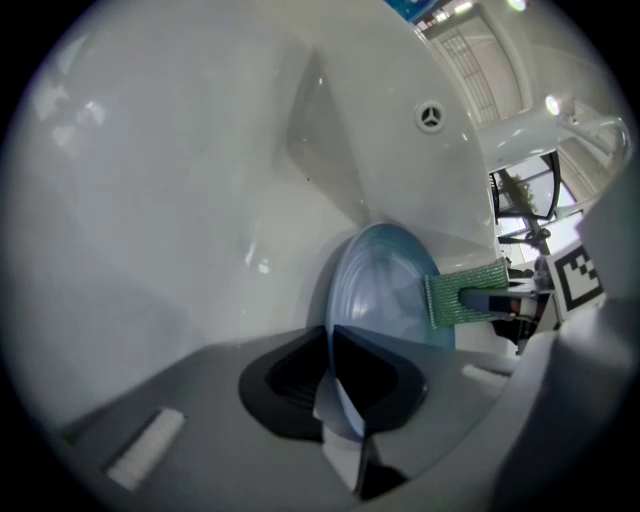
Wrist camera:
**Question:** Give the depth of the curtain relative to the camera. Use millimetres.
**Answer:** no curtain in view

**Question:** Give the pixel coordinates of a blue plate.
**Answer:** 385,291

